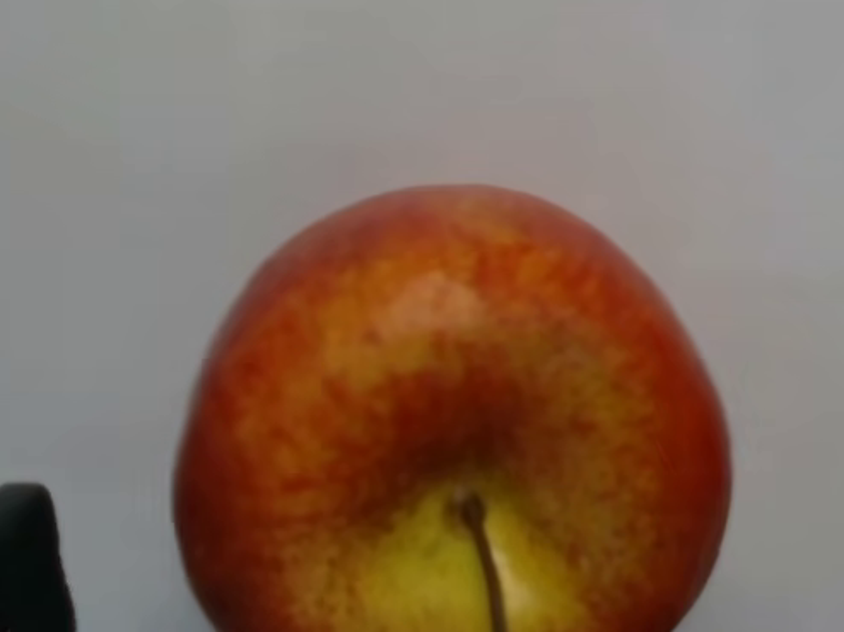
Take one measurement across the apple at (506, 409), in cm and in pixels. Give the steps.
True span ≈ 7.1 cm
Endpoints: (190, 409), (721, 409)
Span in the image = 721 - 190 = 531 px
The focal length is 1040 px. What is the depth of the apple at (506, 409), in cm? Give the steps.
Depth = focal length * true span / span in the image = 1040 * 7.1 / 531 = 13.9 cm
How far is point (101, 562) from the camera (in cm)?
20.9
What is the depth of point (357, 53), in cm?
18.0
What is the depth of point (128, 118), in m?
0.184
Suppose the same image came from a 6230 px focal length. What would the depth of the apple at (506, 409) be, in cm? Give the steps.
Depth = focal length * true span / span in the image = 6230 * 7.1 / 531 = 83.3 cm
